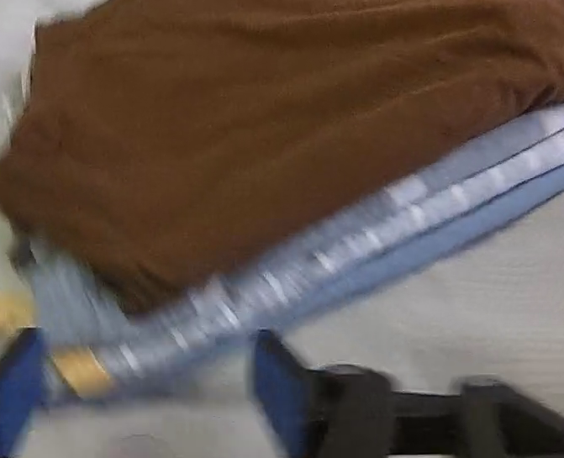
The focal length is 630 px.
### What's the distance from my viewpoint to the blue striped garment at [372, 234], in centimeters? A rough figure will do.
Close to 20 cm.

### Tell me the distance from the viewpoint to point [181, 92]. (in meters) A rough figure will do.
Roughly 0.24 m.

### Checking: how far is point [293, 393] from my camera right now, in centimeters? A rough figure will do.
Close to 10 cm.

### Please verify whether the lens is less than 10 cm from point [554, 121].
no

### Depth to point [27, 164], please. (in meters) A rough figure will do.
It's about 0.21 m away.

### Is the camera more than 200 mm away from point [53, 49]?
yes

